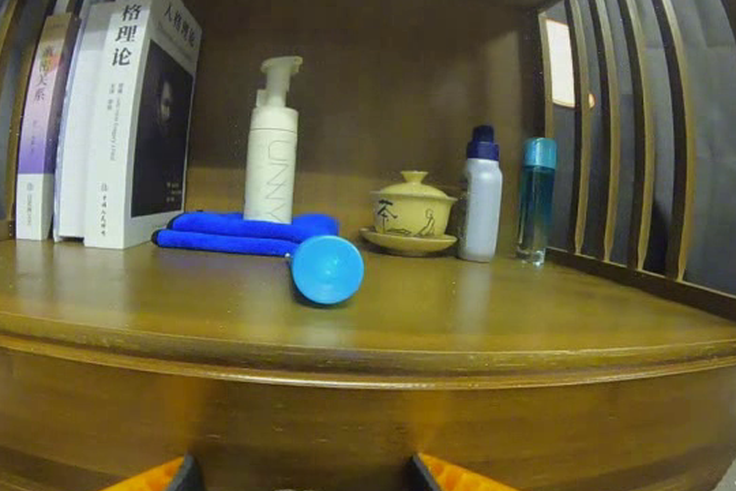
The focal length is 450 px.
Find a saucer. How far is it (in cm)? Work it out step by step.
Pixel: (398, 242)
Opposite edges: (366, 239), (450, 246)
Size in the image = sqrt((450 - 366)^2 + (246 - 239)^2) = 84 px
Actual size: about 7.5 cm
Distance = focal length * actual size / size in the image = 450 * 7.5 / 84 = 40.2 cm
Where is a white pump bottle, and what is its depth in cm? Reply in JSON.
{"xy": [271, 150], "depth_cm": 37.7}
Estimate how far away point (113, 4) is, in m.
0.286
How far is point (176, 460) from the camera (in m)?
0.138
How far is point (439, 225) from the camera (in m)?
0.382
